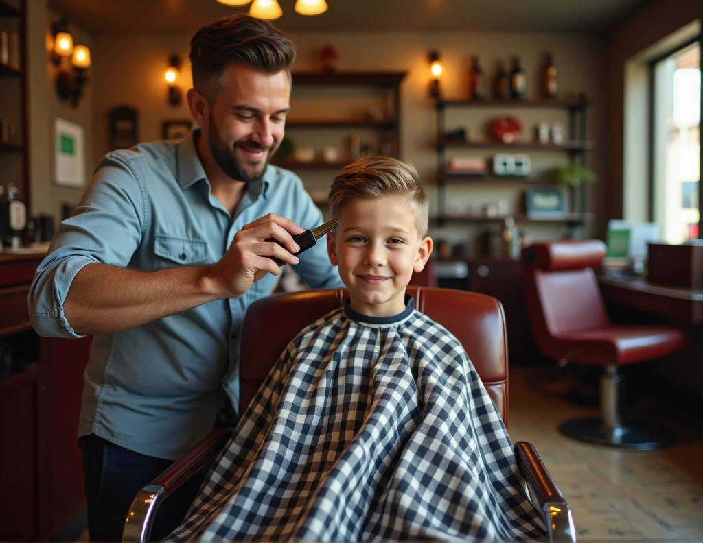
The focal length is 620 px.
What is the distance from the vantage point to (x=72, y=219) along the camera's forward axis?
1337 mm

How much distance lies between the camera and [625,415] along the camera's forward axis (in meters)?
3.98

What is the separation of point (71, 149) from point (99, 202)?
451cm

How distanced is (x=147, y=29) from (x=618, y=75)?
14.1ft

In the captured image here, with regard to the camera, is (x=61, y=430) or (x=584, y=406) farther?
(x=584, y=406)

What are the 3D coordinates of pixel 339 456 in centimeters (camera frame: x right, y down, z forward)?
(-2, 37, 123)

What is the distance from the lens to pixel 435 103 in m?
5.90

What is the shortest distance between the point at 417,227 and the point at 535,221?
474 cm

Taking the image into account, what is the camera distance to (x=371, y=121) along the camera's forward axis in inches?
227

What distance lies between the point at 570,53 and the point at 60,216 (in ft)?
15.9

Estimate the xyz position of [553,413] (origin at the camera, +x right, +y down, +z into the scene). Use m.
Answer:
(1.33, 0.93, 4.06)

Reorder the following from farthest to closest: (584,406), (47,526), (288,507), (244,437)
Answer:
(584,406) → (47,526) → (244,437) → (288,507)

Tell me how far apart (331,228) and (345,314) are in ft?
1.04

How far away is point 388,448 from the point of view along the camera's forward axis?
1244 millimetres

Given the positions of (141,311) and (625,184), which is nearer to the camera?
(141,311)

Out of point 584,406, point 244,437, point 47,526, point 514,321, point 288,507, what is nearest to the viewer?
point 288,507

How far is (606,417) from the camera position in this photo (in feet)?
11.8

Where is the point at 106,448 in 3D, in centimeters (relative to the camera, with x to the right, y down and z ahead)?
(-61, 44, 154)

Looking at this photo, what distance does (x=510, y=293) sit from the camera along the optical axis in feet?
16.8

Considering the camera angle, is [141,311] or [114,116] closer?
[141,311]

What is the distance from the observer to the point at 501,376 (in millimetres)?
1535

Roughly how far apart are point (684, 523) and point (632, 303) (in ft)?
5.14

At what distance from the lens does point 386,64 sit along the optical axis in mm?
5879
